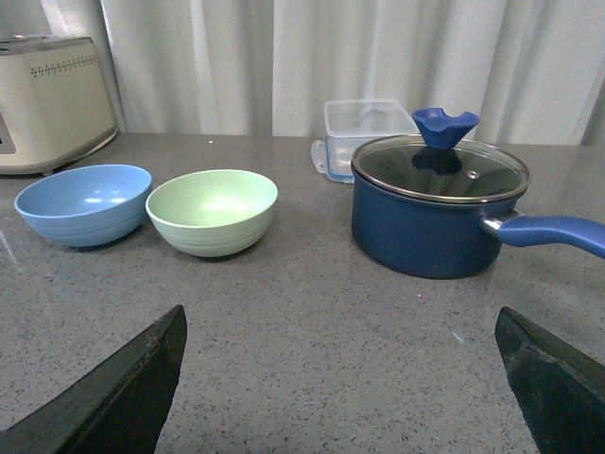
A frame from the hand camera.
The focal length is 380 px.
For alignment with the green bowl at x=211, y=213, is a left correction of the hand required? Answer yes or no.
yes
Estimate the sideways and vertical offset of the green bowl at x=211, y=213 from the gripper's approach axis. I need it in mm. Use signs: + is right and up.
[-117, -135]
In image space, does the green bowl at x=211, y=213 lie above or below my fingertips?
above
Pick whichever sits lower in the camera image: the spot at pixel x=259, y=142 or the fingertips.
the fingertips
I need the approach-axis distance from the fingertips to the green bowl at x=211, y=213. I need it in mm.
320
